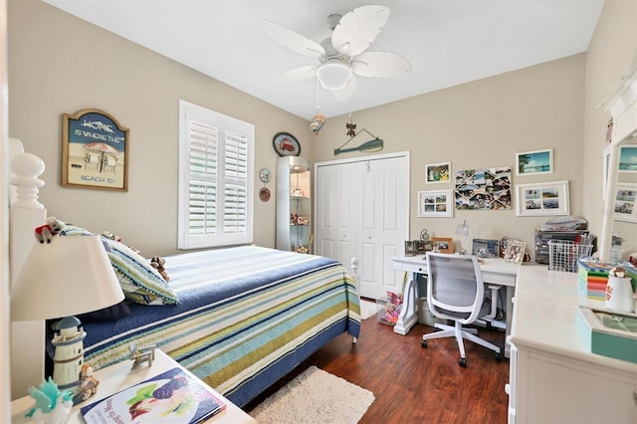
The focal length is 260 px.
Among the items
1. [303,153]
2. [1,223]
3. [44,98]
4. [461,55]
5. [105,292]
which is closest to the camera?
[1,223]

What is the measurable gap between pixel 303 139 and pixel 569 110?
3.19 metres

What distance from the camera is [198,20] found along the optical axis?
2115 mm

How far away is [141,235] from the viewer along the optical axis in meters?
2.46

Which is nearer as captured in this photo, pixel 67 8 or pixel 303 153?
pixel 67 8

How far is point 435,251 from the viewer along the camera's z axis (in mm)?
3000

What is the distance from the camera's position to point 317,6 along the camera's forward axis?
1.92m

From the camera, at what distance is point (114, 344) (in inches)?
41.0

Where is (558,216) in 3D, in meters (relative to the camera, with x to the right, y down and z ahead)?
(2.34, 0.04, 2.54)

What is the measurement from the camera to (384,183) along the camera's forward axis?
12.0 feet

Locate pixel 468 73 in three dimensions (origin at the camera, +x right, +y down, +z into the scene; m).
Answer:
(1.62, -1.50, 2.82)

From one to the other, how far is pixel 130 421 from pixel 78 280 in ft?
1.33

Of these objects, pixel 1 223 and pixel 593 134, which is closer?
pixel 1 223

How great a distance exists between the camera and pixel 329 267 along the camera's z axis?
234 centimetres

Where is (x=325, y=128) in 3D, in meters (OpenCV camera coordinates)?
(0.12, -1.34, 4.21)

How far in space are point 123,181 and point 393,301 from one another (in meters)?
2.97

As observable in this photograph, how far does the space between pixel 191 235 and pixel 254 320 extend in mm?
1651

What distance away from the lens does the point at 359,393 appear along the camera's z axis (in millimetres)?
1763

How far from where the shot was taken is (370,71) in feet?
6.98

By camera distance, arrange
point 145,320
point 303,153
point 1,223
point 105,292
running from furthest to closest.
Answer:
point 303,153
point 145,320
point 105,292
point 1,223

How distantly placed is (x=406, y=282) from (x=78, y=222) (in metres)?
3.16

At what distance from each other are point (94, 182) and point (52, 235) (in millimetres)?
1856
